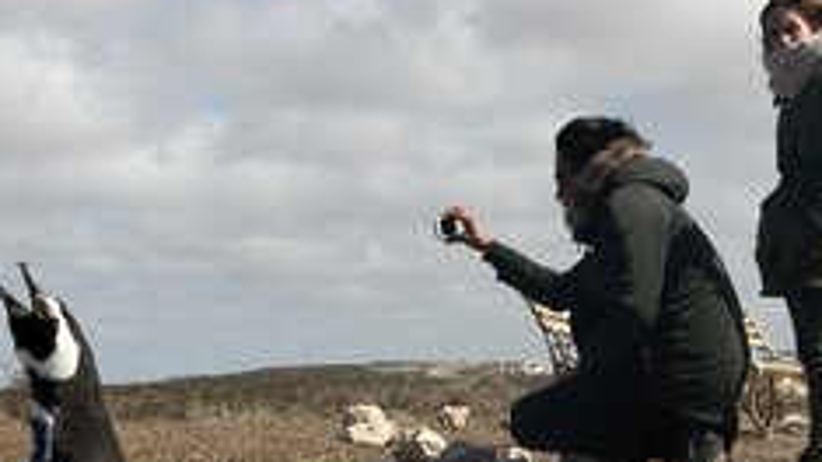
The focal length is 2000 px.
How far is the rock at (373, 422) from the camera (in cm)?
1271.1
